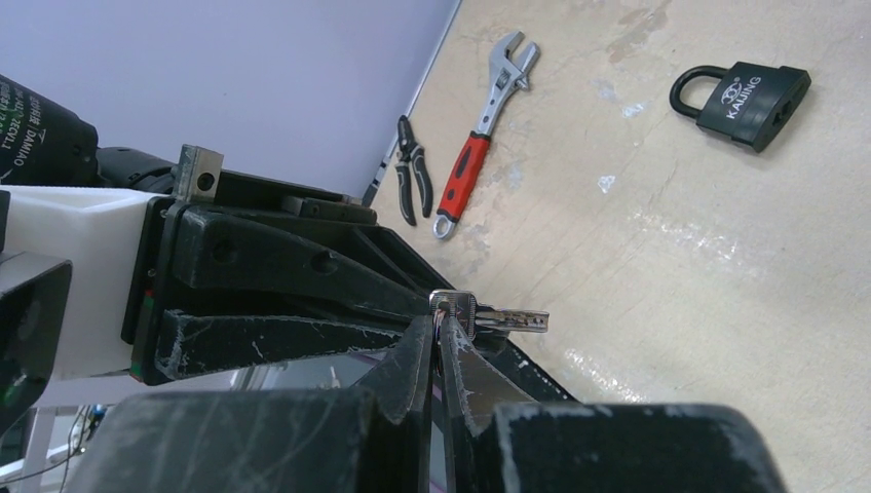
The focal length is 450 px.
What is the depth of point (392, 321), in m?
0.169
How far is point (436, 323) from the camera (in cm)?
13.5
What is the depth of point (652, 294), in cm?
36.2
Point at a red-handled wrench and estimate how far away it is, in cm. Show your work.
Location: (509, 77)
Edges: (458, 220), (522, 34)
Size in the image = √((522 − 458)² + (220 − 34)²) = 197 px
Actual size ≈ 22.9 cm
Depth = focal length × actual size ÷ size in the image = 450 × 22.9 ÷ 197 = 52.3 cm
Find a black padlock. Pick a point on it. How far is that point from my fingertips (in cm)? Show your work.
Where the fingertips would meet: at (438, 331), depth ≈ 14.8 cm
Black padlock: at (760, 91), depth ≈ 30.8 cm
Ahead = object depth − fingertip depth = 30.8 − 14.8 = 16.0 cm
Right of the fingertips ≈ 22.3 cm
Down from the fingertips ≈ -13.8 cm
Straight-line distance = √(ahead² + right² + down²) = √(16.0² + 22.3² + (-13.8)²) = 30.7 cm
